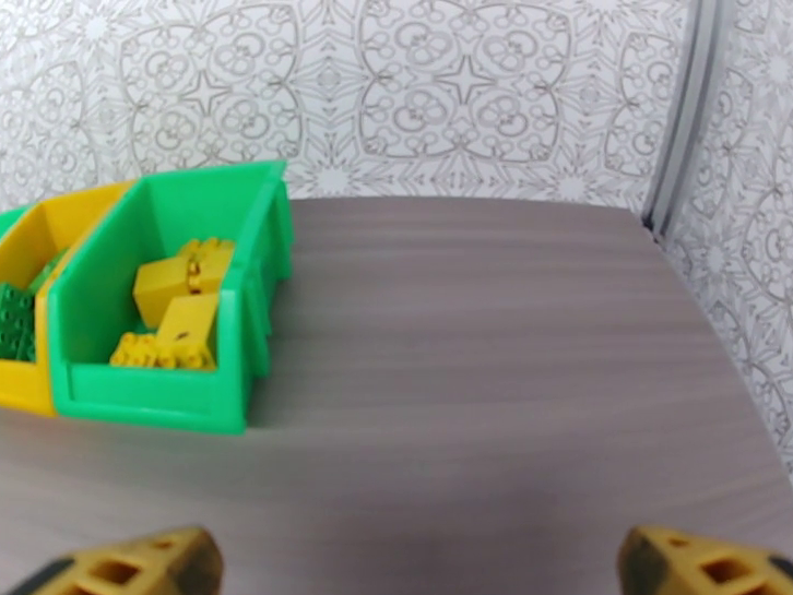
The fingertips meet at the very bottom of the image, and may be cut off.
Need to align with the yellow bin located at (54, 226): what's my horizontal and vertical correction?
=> 317 millimeters to the left / 40 millimeters up
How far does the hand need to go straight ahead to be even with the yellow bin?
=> 228 millimeters
